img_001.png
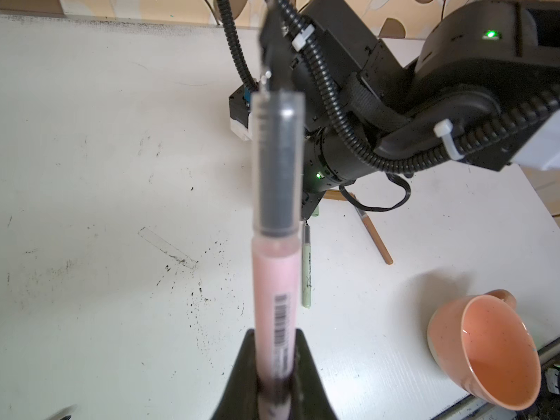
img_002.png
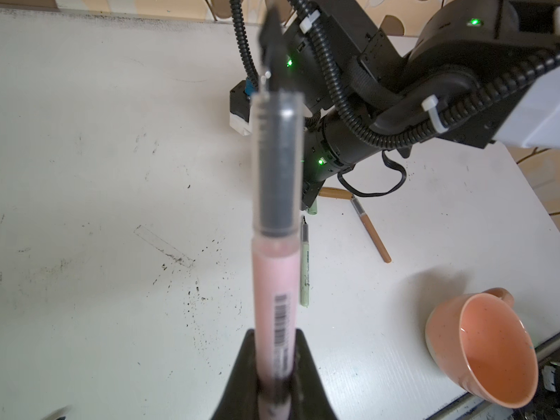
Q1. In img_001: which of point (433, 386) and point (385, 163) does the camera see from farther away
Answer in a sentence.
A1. In terms of distance to the camera, between point (433, 386) and point (385, 163) the larger belongs to point (433, 386).

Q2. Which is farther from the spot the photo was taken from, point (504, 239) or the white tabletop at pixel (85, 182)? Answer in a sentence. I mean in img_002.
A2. From the camera's viewpoint, the farther of point (504, 239) and the white tabletop at pixel (85, 182) is point (504, 239).

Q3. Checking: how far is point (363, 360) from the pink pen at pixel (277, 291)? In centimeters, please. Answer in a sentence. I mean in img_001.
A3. Between point (363, 360) and the pink pen at pixel (277, 291), the distance is 33.5 centimeters.

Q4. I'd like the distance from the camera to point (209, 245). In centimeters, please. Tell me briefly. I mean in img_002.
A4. The camera is separated from point (209, 245) by 32.0 centimeters.

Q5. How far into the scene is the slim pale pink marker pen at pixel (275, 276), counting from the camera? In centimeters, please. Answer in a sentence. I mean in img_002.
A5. The distance from the camera to the slim pale pink marker pen at pixel (275, 276) is 5.4 centimeters.

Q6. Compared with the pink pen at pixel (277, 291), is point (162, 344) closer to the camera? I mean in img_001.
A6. no

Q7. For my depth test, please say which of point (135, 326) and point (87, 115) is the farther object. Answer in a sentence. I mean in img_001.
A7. Between point (135, 326) and point (87, 115), the object deeper in the scene is point (87, 115).

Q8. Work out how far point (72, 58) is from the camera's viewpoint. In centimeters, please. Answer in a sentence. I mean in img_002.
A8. By my estimate, point (72, 58) is 36.5 centimeters from the camera.

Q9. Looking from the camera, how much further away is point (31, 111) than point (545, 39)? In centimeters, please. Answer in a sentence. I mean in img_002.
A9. Relative to the camera, point (31, 111) is deeper than point (545, 39) by 19.6 centimeters.

